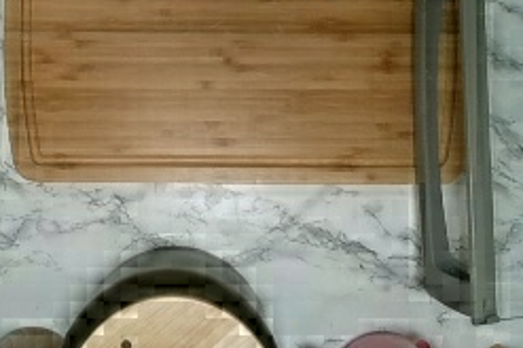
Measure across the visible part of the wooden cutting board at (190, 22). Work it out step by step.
Physical size ≈ 37.0 cm
Edges: (5, 21), (411, 24)
Size in pixels = √((411 − 5)² + (24 − 21)²) = 406 px
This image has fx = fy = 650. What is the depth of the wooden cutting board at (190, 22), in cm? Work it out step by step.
Distance from the camera = focal length × physical size / size in pixels = 650 × 37.0 / 406 = 59.2 cm
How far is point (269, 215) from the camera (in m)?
0.59
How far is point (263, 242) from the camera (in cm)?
59.0
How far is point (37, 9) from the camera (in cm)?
60.0
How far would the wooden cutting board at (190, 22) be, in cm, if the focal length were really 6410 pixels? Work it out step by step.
Distance from the camera = focal length × physical size / size in pixels = 6410 × 37.0 / 406 = 584.2 cm
